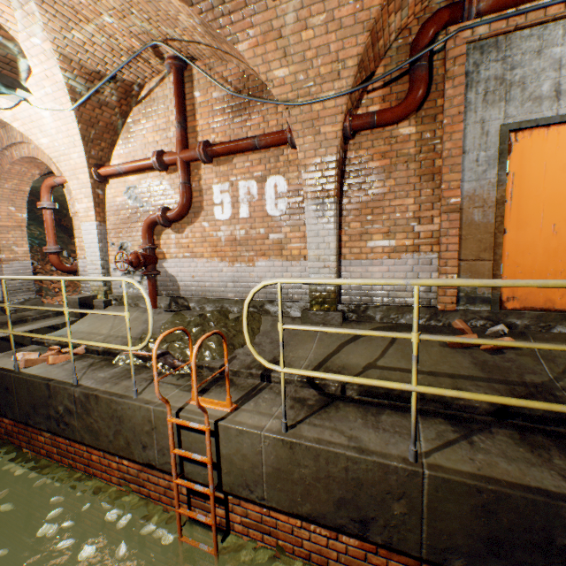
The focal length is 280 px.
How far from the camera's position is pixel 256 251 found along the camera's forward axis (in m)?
4.81

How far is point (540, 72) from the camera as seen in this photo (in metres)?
3.13

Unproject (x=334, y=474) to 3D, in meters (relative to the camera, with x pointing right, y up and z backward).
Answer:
(0.40, -1.50, -2.21)

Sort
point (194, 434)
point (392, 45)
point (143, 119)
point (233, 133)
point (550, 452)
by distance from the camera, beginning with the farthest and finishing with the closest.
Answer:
point (143, 119), point (233, 133), point (392, 45), point (194, 434), point (550, 452)

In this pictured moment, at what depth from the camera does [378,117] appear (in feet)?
12.1

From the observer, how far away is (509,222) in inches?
134

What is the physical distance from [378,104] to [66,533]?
7319mm

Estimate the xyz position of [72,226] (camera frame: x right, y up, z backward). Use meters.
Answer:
(-10.43, 2.79, -14.05)

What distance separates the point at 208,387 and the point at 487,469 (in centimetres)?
262

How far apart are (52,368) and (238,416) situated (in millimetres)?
3107

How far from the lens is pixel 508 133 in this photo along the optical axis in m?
3.28

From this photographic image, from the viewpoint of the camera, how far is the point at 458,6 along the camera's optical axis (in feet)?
10.6

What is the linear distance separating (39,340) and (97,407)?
112 inches

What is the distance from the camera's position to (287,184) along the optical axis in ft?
14.6

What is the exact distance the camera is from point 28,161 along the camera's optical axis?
7215 mm

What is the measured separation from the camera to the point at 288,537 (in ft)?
8.31

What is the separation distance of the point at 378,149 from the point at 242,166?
2152 mm

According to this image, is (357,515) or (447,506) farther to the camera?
(357,515)

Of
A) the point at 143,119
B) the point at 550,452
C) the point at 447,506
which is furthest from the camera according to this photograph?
the point at 143,119

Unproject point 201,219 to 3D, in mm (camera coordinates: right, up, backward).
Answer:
(-1488, 1150, -5148)

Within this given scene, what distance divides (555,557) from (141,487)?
3.65m

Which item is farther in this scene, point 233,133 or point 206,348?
point 233,133

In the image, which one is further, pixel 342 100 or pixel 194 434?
pixel 342 100
